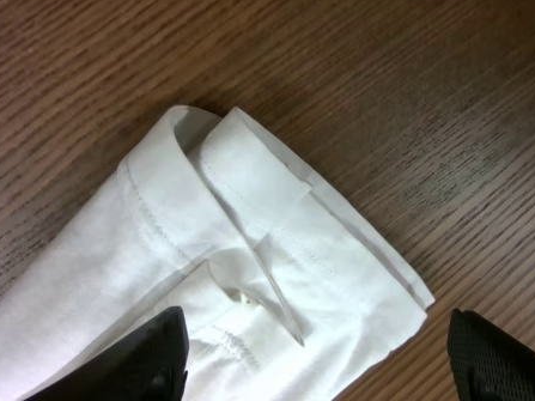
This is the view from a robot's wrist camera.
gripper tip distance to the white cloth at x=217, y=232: 3 inches
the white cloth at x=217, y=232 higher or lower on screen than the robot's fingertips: higher
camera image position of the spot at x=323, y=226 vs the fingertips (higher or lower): higher
